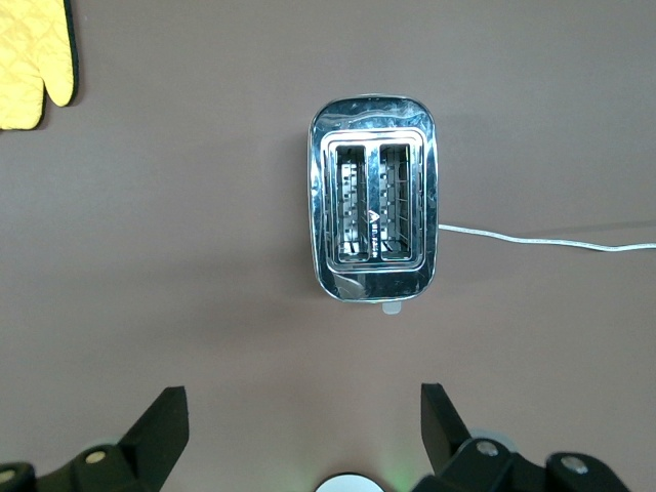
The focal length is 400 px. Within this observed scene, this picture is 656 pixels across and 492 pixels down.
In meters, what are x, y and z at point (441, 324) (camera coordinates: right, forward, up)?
(0.192, 0.687, -0.133)

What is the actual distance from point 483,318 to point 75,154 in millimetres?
739

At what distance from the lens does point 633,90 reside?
0.62 metres

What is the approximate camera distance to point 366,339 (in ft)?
2.27

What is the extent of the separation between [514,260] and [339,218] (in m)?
0.35

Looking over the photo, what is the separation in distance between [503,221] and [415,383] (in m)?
0.32

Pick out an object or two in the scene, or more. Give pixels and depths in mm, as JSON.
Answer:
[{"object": "toaster", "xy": [373, 201], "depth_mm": 484}]

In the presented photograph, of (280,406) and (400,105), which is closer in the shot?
(400,105)

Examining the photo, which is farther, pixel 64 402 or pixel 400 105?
pixel 64 402

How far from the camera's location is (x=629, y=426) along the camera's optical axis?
71.1cm

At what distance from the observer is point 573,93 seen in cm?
62.6

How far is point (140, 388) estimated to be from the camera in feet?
2.33

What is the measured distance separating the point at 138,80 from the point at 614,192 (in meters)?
0.80

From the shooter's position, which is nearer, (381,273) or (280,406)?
(381,273)

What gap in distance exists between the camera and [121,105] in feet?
2.09

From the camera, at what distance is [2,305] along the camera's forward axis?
27.01 inches

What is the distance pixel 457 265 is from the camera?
0.67 metres

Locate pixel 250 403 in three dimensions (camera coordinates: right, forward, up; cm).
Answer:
(-14.4, 71.3, -28.1)
